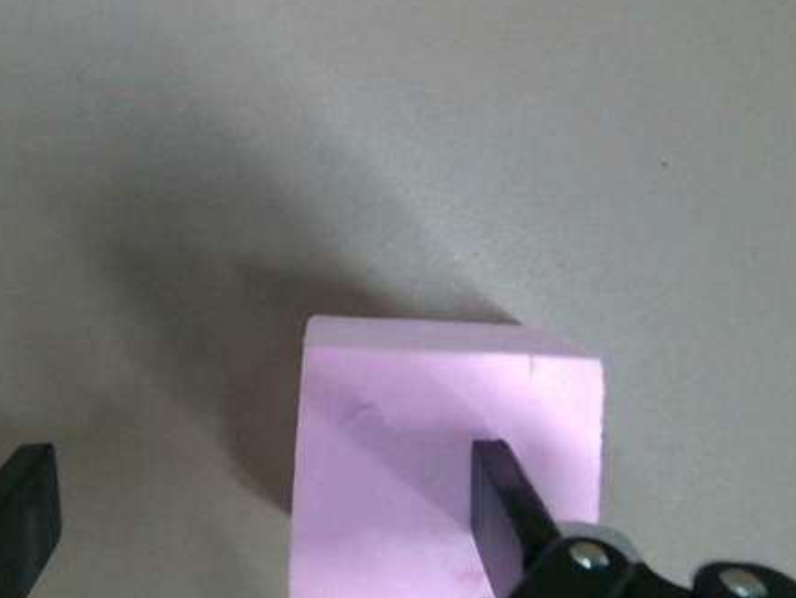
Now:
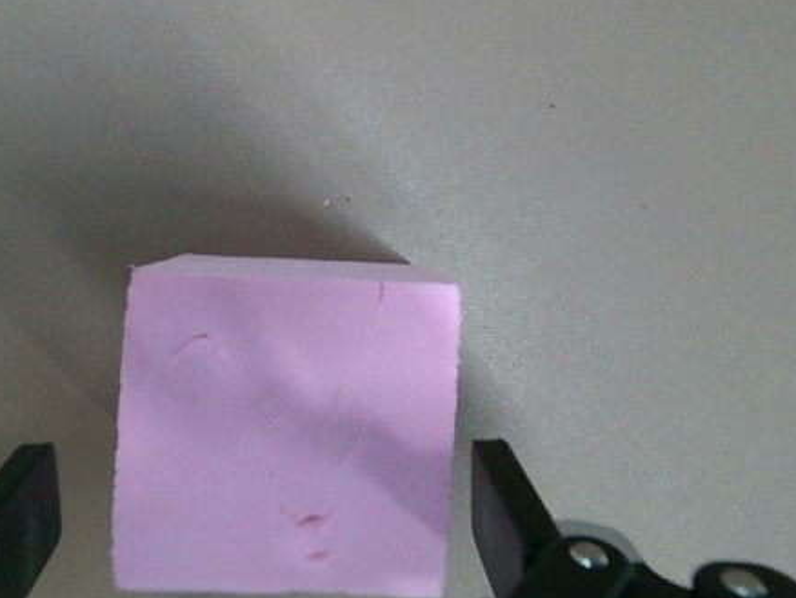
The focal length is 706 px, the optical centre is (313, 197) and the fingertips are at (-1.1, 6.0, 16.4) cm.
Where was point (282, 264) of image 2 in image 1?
[417, 328]
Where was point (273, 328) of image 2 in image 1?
[433, 399]
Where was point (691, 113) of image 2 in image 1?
out of view
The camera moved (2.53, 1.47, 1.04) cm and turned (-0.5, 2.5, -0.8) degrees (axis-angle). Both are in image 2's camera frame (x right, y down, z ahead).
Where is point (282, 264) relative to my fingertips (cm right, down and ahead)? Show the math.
Match in image 1: (417, 328)
Lens distortion: small
Corrected for the turn = (417, 328) rotated by (0.5, -2.5, 0.8) degrees = (384, 322)
Parallax in x = 384 - 282 = 102 px
Pixels from centre = 384 - 313 = 71 px
Depth = (focal length × move right - pixels from centre × move ahead) / parallax = (706 × 2.53 - 71 × 1.04) / 102 = (1786.18 - 73.84) / 102 = 1712.34 / 102 = 16.8 cm
Right of the camera = (x - centre x) × depth / focal length = (282 - 313) × 16.8 / 706 = -0.7 cm
Down from the camera = (y - centre y) × depth / focal length = (264 - 197) × 16.8 / 706 = 1.6 cm
Offset = (right, down, depth) - fingertips = (-0.7, 1.6, 16.8) - (-1.1, 6.0, 16.4) = (0.4, -4.4, 0.4) cm
Is that point where the fingertips would close? no
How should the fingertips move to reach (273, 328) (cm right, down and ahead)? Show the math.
Match in image 1: (433, 399)
Lens distortion: small
Corrected for the turn = (433, 399) rotated by (0.5, -2.5, 0.8) degrees = (399, 393)
Parallax in x = 399 - 273 = 126 px
Pixels from centre = 399 - 313 = 86 px
Depth = (focal length × move right - pixels from centre × move ahead) / parallax = (706 × 2.53 - 86 × 1.04) / 126 = (1786.18 - 89.44) / 126 = 1696.74 / 126 = 13.5 cm
Right of the camera = (x - centre x) × depth / focal length = (273 - 313) × 13.5 / 706 = -0.8 cm
Down from the camera = (y - centre y) × depth / focal length = (328 - 197) × 13.5 / 706 = 2.5 cm
Offset = (right, down, depth) - fingertips = (-0.8, 2.5, 13.5) - (-1.1, 6.0, 16.4) = (0.3, -3.5, -2.9) cm
Is that point where the fingertips would close? no
